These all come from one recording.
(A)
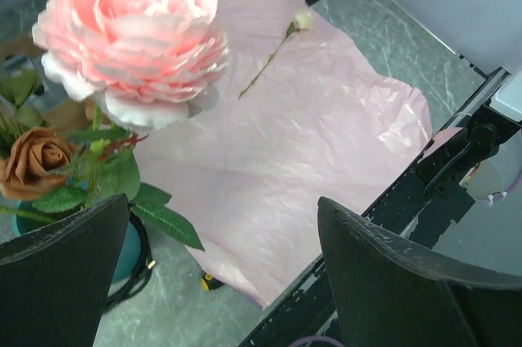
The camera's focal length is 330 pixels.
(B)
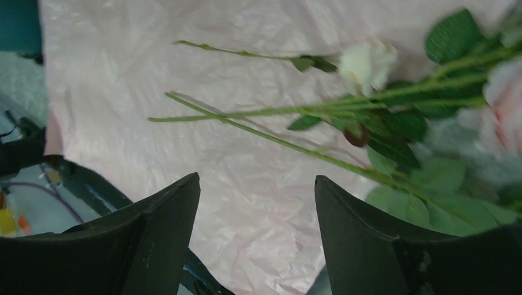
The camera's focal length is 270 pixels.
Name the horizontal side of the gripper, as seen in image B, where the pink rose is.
right
